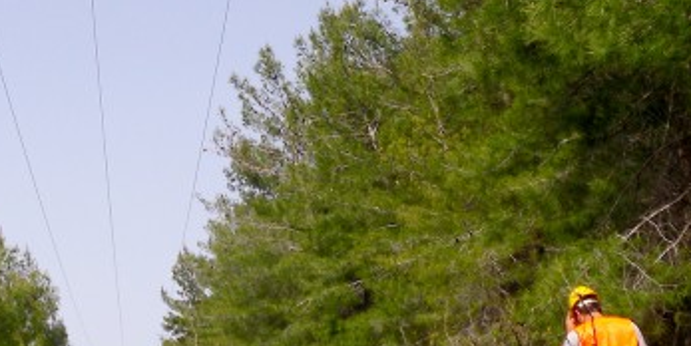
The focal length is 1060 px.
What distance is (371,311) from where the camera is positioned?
1658 cm

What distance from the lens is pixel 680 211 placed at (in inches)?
376

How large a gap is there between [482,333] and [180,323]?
34.0 metres

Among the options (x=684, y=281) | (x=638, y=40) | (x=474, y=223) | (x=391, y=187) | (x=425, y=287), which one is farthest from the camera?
(x=391, y=187)

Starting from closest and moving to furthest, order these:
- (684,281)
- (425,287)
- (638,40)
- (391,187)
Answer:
(638,40), (684,281), (425,287), (391,187)

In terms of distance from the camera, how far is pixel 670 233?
362 inches

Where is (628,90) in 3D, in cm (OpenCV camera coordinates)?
(234, -69, 884)

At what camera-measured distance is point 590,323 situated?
20.1ft

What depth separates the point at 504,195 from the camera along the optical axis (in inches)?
382

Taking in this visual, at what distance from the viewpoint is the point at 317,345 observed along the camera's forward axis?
17.8 meters

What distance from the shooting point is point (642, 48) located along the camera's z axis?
6.75 meters

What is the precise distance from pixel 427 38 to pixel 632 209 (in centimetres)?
609

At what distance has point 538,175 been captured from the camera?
29.8ft

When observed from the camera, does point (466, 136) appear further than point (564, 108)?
Yes

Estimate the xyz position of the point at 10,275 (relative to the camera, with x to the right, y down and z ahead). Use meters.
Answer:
(-8.26, 2.53, 26.05)

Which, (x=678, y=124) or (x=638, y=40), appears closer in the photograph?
(x=638, y=40)

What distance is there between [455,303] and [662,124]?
381 cm

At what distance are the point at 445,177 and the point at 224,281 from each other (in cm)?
1253

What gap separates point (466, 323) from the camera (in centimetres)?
1245

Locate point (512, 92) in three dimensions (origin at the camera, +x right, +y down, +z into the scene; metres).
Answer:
(1.46, -0.71, 9.30)

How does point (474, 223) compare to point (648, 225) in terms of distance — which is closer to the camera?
point (648, 225)

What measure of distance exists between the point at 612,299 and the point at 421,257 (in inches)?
139

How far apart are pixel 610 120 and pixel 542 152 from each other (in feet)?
2.04
